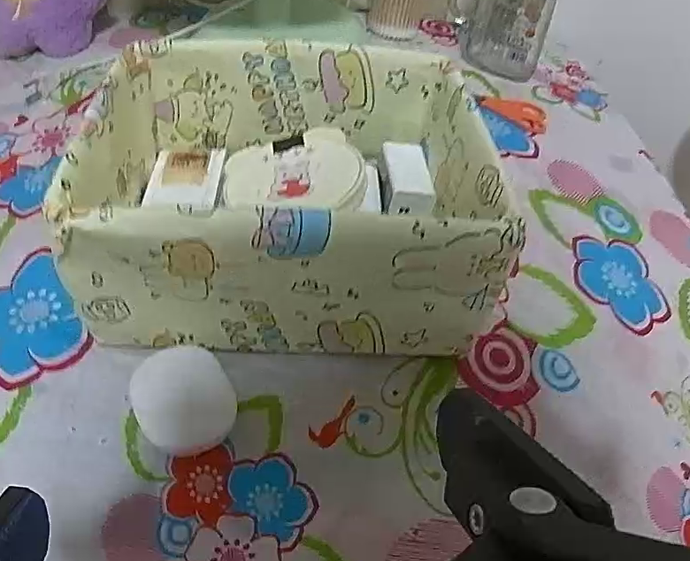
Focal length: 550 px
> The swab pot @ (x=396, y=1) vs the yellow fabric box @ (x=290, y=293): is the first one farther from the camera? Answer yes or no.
yes
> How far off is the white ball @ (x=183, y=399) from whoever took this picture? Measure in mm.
The depth is 231 millimetres.
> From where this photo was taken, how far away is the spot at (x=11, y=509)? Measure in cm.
8.2 centimetres, roughly.
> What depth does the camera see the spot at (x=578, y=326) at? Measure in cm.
About 31.3 centimetres from the camera.
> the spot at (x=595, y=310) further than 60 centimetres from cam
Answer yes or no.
no
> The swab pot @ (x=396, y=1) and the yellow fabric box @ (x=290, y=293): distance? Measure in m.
Looks like 0.413 metres.
